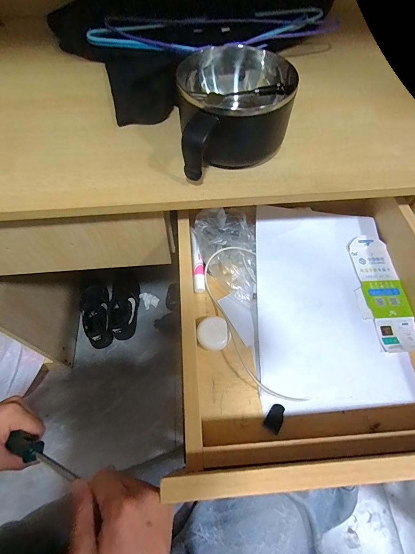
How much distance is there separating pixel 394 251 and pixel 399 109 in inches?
9.07

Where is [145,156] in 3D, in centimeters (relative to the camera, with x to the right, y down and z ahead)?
(-8.7, -16.8, 40.3)

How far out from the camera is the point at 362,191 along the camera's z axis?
37.5 centimetres

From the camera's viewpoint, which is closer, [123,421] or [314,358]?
[314,358]

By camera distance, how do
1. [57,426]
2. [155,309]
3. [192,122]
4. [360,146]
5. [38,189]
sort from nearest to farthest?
[192,122]
[38,189]
[360,146]
[57,426]
[155,309]

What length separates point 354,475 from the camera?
23.4 cm

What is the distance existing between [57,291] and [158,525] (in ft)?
2.731

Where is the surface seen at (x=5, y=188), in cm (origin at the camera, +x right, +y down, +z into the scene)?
(-25.8, -11.3, 36.7)

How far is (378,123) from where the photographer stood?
0.442m

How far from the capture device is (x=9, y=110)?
44.4 cm

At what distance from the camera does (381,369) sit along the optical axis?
1.277ft

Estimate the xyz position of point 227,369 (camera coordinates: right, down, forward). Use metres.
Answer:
(0.027, 0.126, 0.395)

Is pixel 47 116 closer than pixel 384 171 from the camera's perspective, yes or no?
No

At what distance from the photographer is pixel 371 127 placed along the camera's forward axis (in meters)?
0.434

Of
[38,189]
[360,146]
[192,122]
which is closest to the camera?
[192,122]

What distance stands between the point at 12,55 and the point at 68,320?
716 millimetres

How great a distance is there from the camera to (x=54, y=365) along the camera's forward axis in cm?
96.9

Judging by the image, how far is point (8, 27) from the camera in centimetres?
62.2

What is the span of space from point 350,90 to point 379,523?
104.3cm

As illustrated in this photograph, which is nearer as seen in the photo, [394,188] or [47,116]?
[394,188]

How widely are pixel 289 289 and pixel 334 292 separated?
68mm

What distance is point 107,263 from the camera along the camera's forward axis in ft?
1.644

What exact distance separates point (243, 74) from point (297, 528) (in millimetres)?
559
